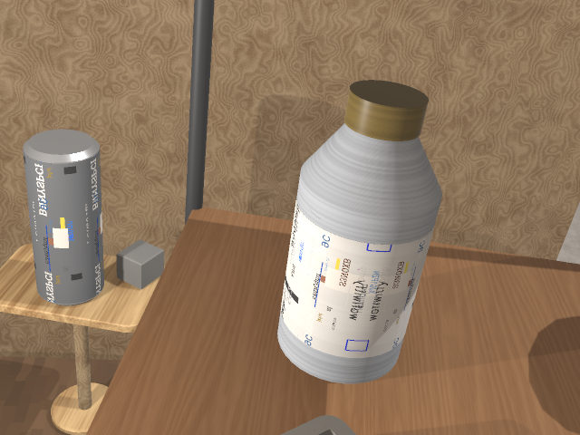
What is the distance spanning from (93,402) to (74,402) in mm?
18

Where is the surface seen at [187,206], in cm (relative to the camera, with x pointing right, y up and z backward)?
(-6.3, 0.7, -38.7)

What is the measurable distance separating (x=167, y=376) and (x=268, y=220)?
0.466ft

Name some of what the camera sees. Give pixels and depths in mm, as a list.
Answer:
- block (140, 264): 525 mm
- can (65, 215): 463 mm

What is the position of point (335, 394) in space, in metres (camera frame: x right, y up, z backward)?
(0.019, -0.075, -0.268)

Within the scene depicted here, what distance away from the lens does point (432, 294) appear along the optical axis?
33.9cm

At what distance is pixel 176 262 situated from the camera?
0.337 m

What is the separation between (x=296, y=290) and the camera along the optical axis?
0.872ft

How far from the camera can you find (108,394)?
9.96 inches

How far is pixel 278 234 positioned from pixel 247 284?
2.13 inches

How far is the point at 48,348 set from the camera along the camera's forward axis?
1.076m

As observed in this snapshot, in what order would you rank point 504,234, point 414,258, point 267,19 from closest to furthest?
point 414,258, point 267,19, point 504,234

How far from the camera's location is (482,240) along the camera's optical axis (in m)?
1.035

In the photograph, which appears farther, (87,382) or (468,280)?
(87,382)

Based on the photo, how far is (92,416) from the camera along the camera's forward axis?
0.602 metres

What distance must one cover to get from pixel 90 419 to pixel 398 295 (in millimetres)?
444

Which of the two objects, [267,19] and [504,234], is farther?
[504,234]

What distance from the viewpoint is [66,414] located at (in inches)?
23.62
